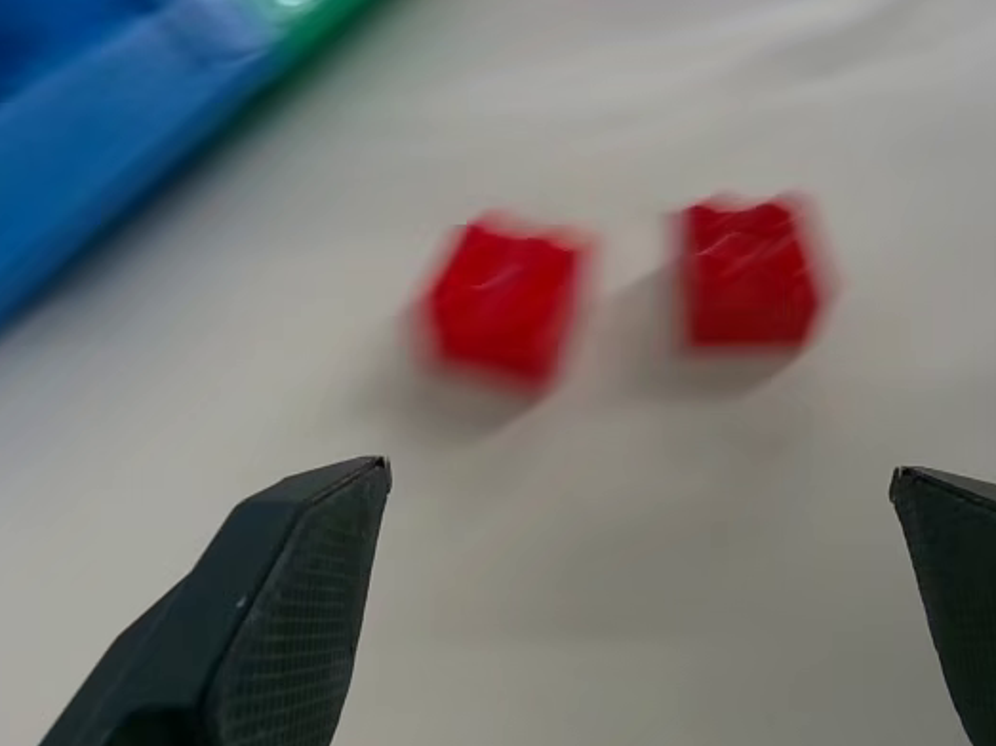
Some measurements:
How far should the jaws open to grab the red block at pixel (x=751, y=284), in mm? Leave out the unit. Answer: 30
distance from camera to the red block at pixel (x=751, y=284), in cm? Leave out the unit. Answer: 16.3
